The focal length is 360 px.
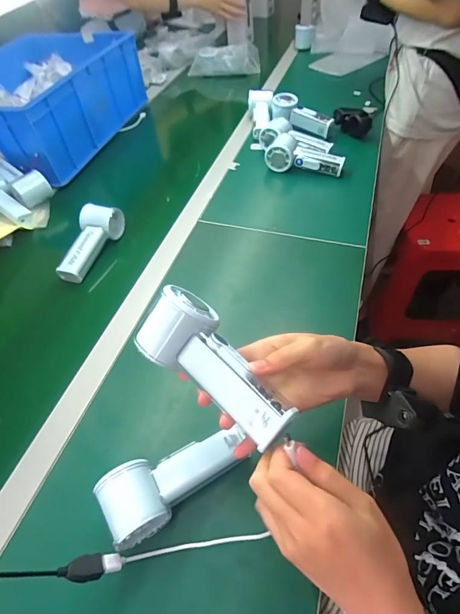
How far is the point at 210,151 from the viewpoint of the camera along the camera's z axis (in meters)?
1.512

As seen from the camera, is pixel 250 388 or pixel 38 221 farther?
pixel 38 221

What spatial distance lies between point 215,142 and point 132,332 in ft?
3.976

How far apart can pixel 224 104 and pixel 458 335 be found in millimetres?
1126

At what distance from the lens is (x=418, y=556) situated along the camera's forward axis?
35.6cm

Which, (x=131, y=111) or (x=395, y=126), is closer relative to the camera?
(x=395, y=126)

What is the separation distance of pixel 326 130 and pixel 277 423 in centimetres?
75.5

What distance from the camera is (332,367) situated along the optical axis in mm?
307

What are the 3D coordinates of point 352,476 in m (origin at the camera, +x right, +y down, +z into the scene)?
(0.181, 0.250, 0.525)

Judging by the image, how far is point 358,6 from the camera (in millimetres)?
1294

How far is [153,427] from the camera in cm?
42.3

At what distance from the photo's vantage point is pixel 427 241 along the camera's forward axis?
0.996 metres

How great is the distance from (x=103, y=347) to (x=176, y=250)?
22.1 cm

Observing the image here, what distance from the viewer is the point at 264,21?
1477 mm

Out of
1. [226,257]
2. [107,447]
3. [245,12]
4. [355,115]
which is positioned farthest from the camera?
[245,12]

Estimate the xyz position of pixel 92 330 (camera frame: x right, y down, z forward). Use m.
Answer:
(-0.344, 0.058, 0.889)

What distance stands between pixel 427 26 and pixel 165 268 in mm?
753

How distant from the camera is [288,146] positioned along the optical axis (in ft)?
2.316

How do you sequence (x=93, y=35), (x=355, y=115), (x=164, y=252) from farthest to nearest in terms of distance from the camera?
(x=93, y=35) → (x=355, y=115) → (x=164, y=252)

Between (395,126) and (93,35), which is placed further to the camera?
(93,35)

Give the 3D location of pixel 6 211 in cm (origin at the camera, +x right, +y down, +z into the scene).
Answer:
(-43.8, -18.7, 69.6)

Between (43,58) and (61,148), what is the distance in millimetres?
479

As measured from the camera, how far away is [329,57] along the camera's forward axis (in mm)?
1160
